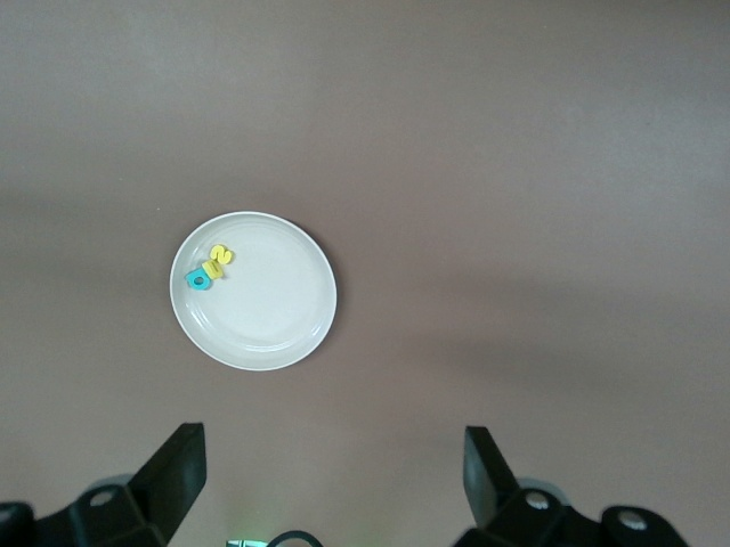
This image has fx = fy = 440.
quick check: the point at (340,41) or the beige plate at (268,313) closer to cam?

the point at (340,41)

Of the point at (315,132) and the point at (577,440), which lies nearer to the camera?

the point at (315,132)

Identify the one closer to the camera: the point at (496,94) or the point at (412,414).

the point at (496,94)

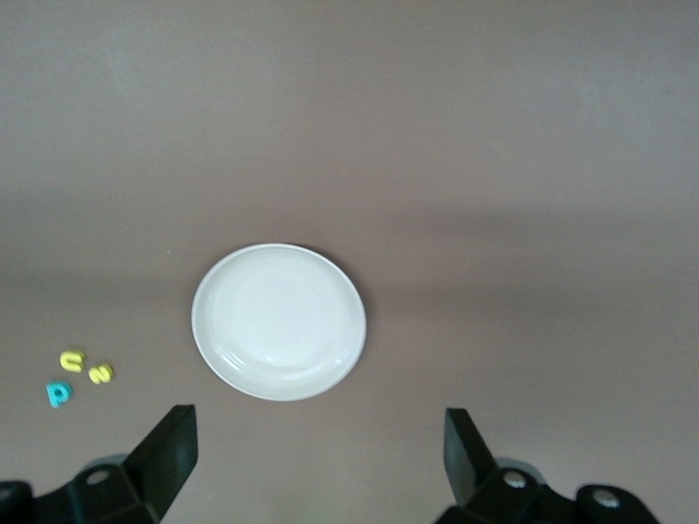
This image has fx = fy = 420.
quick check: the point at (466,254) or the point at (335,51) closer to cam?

the point at (335,51)

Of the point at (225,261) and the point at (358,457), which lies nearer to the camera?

the point at (225,261)

